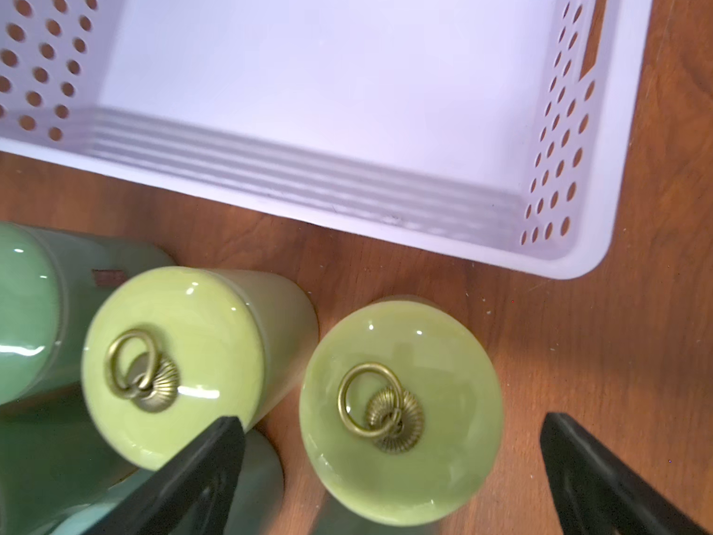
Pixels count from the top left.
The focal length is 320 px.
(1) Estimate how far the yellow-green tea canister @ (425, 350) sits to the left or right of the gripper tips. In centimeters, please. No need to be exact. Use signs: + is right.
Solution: +1
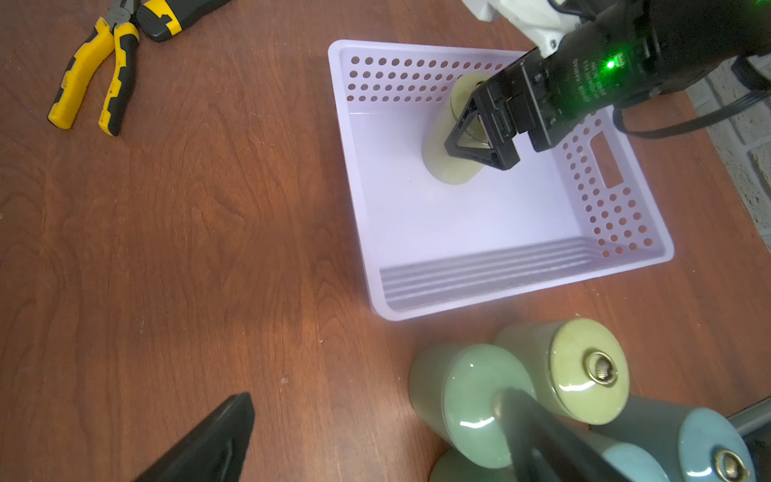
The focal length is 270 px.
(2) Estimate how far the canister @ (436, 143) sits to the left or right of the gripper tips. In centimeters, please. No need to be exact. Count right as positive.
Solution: +7
